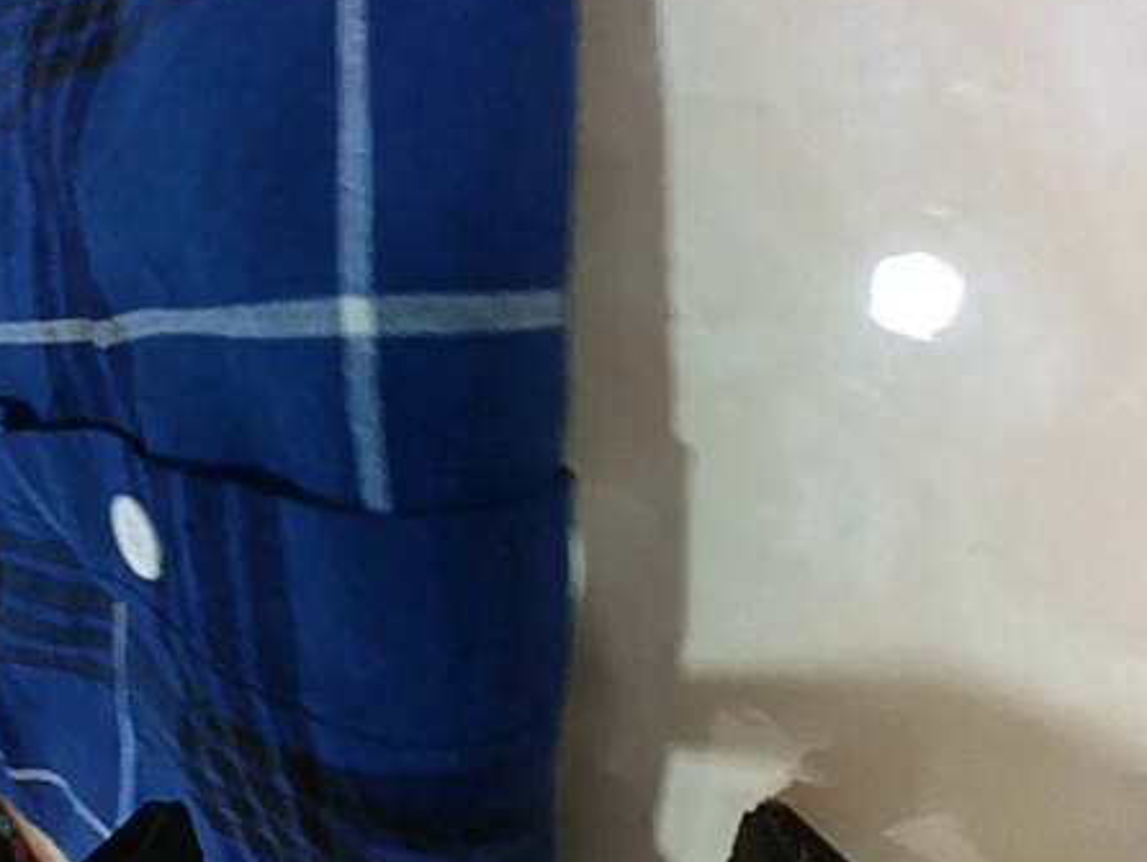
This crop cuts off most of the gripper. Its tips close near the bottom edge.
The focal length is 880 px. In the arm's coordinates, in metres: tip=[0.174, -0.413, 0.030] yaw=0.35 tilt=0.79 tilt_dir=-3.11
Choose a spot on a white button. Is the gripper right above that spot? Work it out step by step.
White button: at (135, 531)
Spot straight below the gripper: (465, 855)
Error right in the image ~ -0.057 m
Error up in the image ~ 0.028 m
Image right, in the arm's axes = (cos(yaw), sin(yaw)) = (cos(0.35), sin(0.35)) = (0.939, 0.343)
Image up, in the arm's axes = (-sin(yaw), cos(yaw)) = (-0.343, 0.939)
Move = error right * image right + error up * image up = -0.057 * (0.939, 0.343) + 0.028 * (-0.343, 0.939) = (-0.063, 0.007) m
Target = tip + move = (0.174, -0.413) + (-0.063, 0.007) = (0.111, -0.406) m
Distance to move = sqrt((-0.063)**2 + 0.007**2) = 0.063 m
Lined up (within 0.02 m)? 0.063 >= 0.02, so no
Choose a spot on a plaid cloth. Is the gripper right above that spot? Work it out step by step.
Plaid cloth: at (191, 191)
Spot straight below the gripper: (465, 855)
Error right in the image ~ -0.030 m
Error up in the image ~ 0.075 m
Image right, in the arm's axes = (cos(yaw), sin(yaw)) = (cos(0.35), sin(0.35)) = (0.939, 0.343)
Image up, in the arm's axes = (-sin(yaw), cos(yaw)) = (-0.343, 0.939)
Move = error right * image right + error up * image up = -0.030 * (0.939, 0.343) + 0.075 * (-0.343, 0.939) = (-0.054, 0.060) m
Target = tip + move = (0.174, -0.413) + (-0.054, 0.060) = (0.120, -0.353) m
Distance to move = sqrt((-0.054)**2 + 0.060**2) = 0.081 m
Lined up (within 0.02 m)? 0.081 >= 0.02, so no
